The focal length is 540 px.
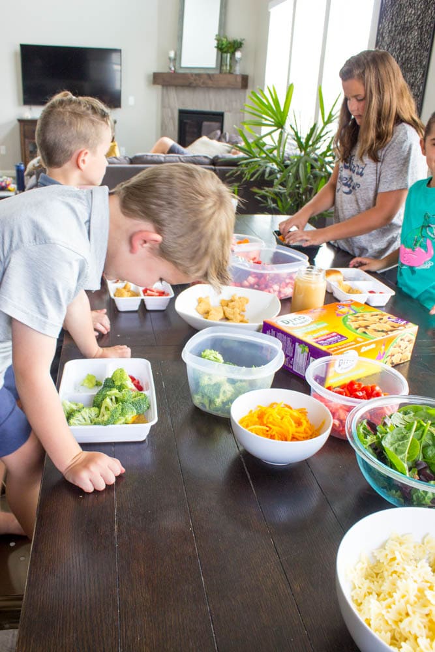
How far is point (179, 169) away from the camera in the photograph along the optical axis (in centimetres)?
114

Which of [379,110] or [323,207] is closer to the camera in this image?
[379,110]

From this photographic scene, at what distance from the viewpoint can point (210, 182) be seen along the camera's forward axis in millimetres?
1135

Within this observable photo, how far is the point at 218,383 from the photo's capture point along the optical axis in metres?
1.11

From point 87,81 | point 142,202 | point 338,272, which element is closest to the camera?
point 142,202

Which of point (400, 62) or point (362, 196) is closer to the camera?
point (362, 196)

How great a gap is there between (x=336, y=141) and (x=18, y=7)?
7724mm

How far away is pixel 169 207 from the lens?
108cm

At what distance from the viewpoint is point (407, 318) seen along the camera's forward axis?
5.55ft

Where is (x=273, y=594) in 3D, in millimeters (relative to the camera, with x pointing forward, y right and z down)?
(742, 78, 372)

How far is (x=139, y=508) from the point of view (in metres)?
0.88

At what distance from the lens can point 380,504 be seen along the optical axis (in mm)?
914

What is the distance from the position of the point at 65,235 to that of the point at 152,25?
28.9 feet

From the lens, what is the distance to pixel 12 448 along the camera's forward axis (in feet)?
4.34

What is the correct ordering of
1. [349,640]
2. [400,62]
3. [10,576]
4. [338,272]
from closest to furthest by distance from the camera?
[349,640], [10,576], [338,272], [400,62]

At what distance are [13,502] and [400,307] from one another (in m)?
1.32

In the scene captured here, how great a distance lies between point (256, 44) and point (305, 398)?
8.79m

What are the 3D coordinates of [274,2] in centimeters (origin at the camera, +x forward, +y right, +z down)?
(753, 80, -454)

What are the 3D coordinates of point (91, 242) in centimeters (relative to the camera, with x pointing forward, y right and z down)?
(105, -25, -16)

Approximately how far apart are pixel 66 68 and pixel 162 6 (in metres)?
1.78

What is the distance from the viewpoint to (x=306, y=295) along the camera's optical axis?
159 centimetres

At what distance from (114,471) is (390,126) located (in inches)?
69.4

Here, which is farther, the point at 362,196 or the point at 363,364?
the point at 362,196
